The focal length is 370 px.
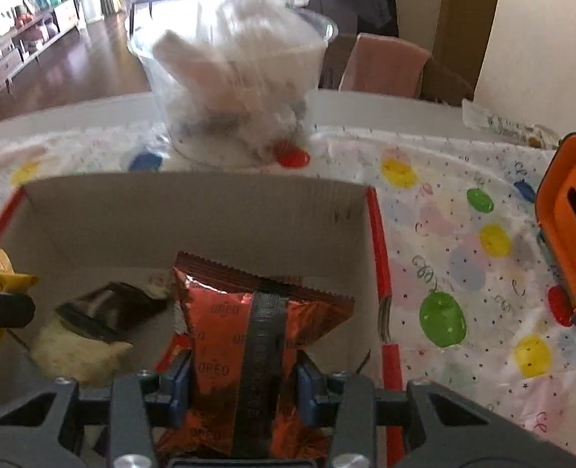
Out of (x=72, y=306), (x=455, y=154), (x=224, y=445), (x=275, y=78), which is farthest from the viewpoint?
(x=455, y=154)

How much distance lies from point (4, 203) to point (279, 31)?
1.322 feet

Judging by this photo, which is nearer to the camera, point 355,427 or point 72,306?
point 355,427

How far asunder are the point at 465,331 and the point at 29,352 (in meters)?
0.350

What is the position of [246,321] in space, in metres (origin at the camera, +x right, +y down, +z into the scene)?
(-0.015, 0.031, 0.129)

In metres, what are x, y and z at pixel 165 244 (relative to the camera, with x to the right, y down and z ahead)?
(-0.102, 0.008, 0.299)

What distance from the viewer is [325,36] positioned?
0.362m

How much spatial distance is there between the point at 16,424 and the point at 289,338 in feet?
0.301

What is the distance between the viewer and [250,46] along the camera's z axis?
33.1 cm

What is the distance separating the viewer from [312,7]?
59.63 inches

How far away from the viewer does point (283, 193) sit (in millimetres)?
261

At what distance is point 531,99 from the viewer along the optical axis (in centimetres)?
76.1

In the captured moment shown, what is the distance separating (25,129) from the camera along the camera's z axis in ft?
1.677

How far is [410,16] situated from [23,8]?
3611 millimetres

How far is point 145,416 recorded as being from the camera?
0.221ft

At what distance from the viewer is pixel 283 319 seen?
5.12 inches

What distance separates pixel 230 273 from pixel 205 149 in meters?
0.323

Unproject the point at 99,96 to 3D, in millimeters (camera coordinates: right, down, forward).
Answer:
(-1278, -999, 2226)

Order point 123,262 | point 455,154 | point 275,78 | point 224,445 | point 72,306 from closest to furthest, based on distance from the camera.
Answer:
1. point 224,445
2. point 72,306
3. point 123,262
4. point 275,78
5. point 455,154

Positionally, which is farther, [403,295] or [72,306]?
[403,295]

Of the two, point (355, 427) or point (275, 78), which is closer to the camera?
point (355, 427)

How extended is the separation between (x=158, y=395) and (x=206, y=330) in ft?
0.125

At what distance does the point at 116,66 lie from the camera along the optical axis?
2.570 m
